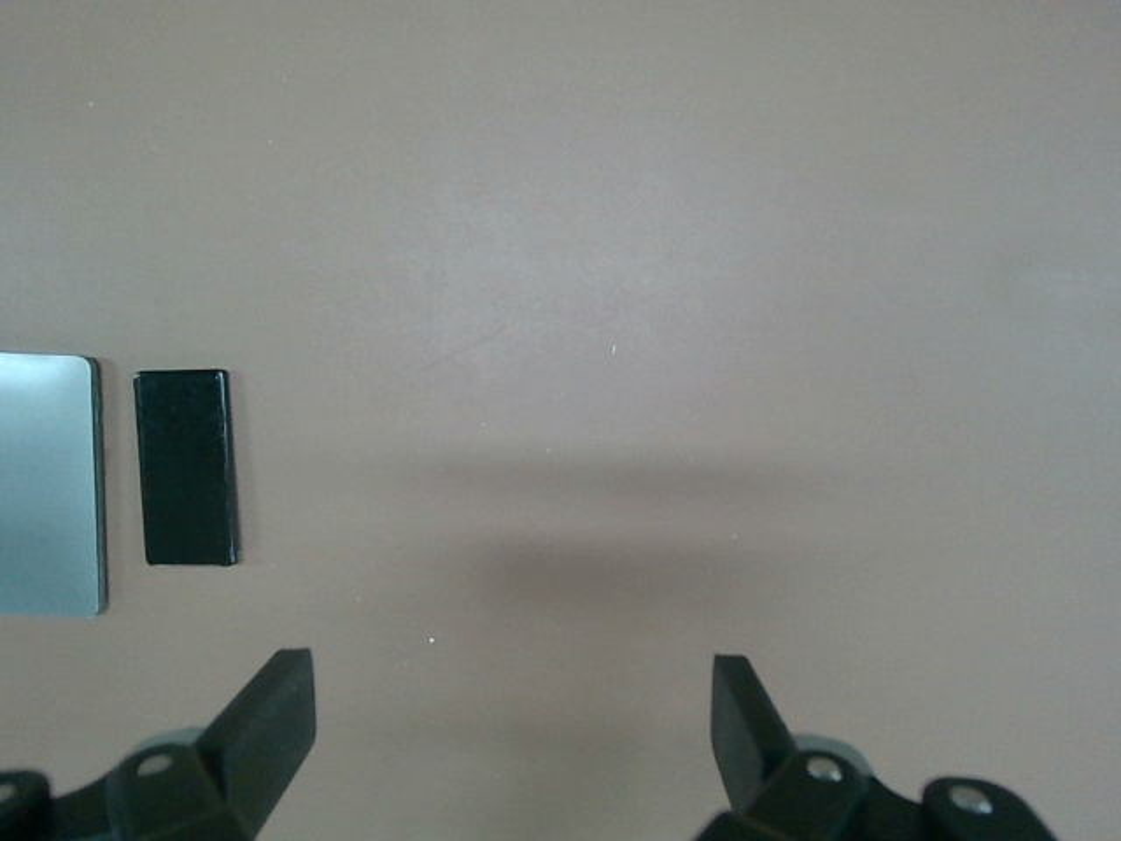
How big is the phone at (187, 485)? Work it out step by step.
Actual span ≈ 15.5 cm
Opposite edges: (180, 371), (193, 563)
Span in the image = sqrt((193 - 180)^2 + (563 - 371)^2) = 192 px
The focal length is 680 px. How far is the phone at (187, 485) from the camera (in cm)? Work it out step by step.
Depth = focal length * actual span / span in the image = 680 * 15.5 / 192 = 54.9 cm
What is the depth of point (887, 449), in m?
0.531
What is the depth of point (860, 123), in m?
0.506
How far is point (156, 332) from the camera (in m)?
0.528
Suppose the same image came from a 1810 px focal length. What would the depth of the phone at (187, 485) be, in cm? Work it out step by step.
Depth = focal length * actual span / span in the image = 1810 * 15.5 / 192 = 146.1 cm
